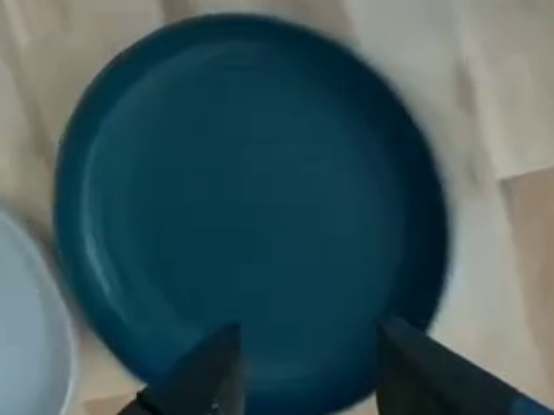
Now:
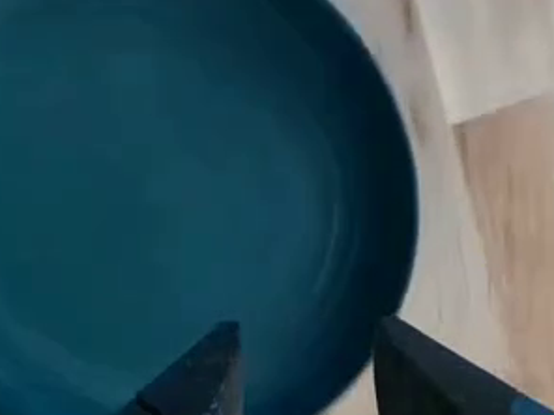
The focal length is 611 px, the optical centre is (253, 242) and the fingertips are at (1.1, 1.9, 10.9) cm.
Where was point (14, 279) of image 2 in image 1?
[159, 268]
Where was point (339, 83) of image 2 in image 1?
[390, 141]
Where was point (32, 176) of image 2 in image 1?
[179, 195]
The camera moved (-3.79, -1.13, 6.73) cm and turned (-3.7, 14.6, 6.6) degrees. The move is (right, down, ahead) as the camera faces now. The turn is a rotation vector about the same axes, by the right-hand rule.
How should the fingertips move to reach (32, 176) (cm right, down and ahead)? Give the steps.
Match in image 1: (179, 195)
Lens distortion: small
Corrected for the turn = (179, 195) rotated by (3.7, -14.6, -6.6) degrees = (4, 169)
Shift in x = 4 - 32 = -28 px
Pixels from centre = 4 - 253 = -249 px
Depth = (focal length · move right - pixels from centre · move ahead) / shift = (611 · (-3.79) - (-249) · 6.73) / (-28) = (-2315.69 - (-1675.77)) / (-28) = -639.92 / (-28) = 22.9 cm
Right of the camera = (x - centre x) · depth / focal length = (32 - 253) · 22.9 / 611 = -8.3 cm
Down from the camera = (y - centre y) · depth / focal length = (176 - 242) · 22.9 / 611 = -2.5 cm
From the fingertips = (right, down, depth) - fingertips = (-8.3, -2.5, 22.9) - (1.1, 1.9, 10.9) = (-9.4, -4.4, 12.0) cm
Is that point where the fingertips would close? no
